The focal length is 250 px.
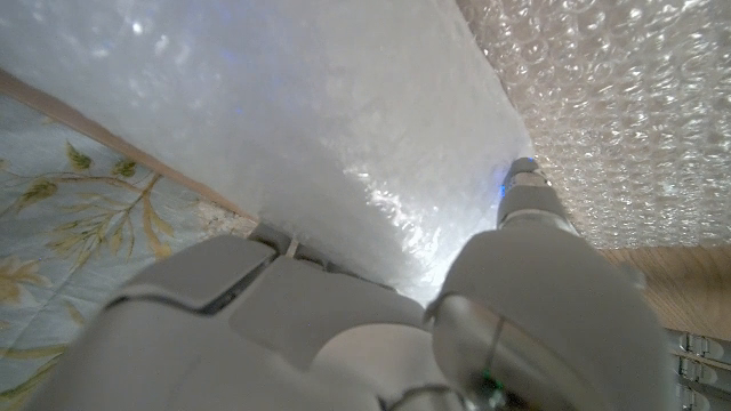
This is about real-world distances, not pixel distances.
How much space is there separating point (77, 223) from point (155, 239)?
0.268ft

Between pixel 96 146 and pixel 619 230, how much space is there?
1.986ft

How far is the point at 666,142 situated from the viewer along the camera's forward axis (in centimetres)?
12.8

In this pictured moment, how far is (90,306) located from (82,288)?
23 millimetres

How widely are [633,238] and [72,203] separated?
1.974 ft

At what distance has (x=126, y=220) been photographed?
0.343 meters

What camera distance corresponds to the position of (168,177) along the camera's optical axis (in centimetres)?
38.7

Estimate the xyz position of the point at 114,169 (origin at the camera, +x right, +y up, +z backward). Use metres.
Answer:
(-0.361, 0.059, -0.359)

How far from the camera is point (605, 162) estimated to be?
148mm

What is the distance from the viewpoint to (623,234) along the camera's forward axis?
200 mm

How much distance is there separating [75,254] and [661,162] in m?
0.548

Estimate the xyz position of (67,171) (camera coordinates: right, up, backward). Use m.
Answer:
(-0.397, 0.052, -0.334)

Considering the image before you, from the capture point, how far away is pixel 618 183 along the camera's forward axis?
0.159 m

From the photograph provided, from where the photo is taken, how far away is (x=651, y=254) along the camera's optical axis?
0.228m

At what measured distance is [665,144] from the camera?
13.0cm

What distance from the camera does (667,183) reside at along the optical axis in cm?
14.8

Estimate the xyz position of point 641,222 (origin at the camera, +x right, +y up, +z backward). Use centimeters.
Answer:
(19.3, -0.5, -18.1)

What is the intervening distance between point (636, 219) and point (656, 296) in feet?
0.601
